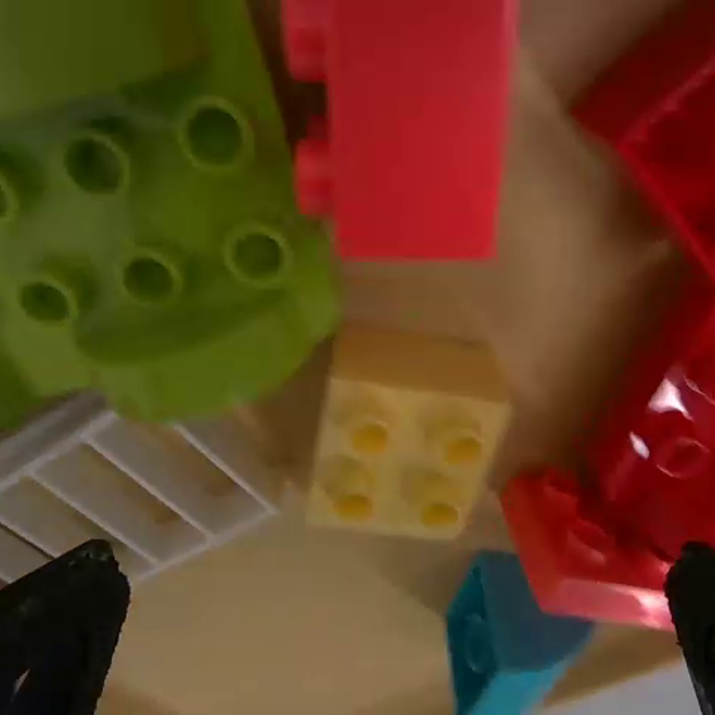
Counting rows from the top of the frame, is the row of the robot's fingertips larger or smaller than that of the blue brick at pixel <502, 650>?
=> The row number is smaller for the robot's fingertips.
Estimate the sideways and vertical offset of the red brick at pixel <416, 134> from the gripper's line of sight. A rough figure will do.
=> Adjust 0.00 m to the right and 0.07 m up.
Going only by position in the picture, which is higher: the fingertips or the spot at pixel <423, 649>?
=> The fingertips are higher in the picture.
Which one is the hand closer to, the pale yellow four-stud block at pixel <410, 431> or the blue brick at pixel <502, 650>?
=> It's the pale yellow four-stud block that's closer.
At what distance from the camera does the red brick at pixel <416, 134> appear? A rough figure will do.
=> About 0.07 m from the camera.
